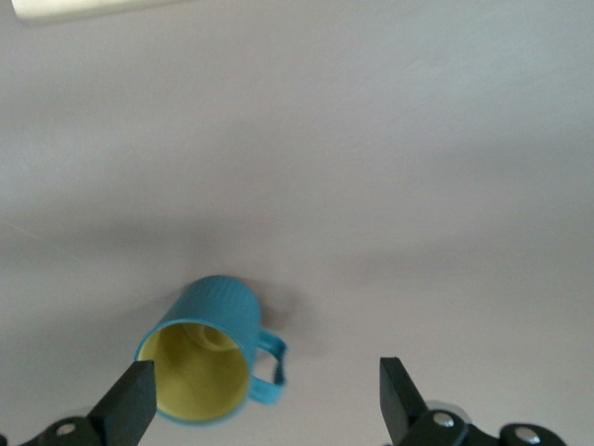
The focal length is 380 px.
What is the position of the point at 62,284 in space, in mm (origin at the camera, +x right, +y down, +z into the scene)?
(-214, 56, 343)

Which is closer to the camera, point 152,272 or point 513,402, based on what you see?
point 152,272

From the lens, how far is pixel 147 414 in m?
0.14

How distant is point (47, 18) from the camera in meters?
0.30

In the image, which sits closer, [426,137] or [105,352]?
[426,137]

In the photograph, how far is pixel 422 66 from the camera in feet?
1.00

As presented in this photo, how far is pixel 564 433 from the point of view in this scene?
0.36m

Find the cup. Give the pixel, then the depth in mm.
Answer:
(204,353), 315 mm

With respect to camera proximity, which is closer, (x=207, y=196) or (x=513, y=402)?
(x=207, y=196)

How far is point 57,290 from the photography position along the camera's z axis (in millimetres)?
344

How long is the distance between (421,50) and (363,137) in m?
0.08

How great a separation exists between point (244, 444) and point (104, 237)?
0.24 metres

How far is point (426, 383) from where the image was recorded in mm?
359

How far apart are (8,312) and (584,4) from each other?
21.82 inches

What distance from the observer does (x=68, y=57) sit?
30.6 cm

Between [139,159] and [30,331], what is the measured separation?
19.7 centimetres

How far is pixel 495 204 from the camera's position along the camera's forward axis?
327 millimetres

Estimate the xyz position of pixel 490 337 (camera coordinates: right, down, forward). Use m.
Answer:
(0.179, 0.106, 0.351)
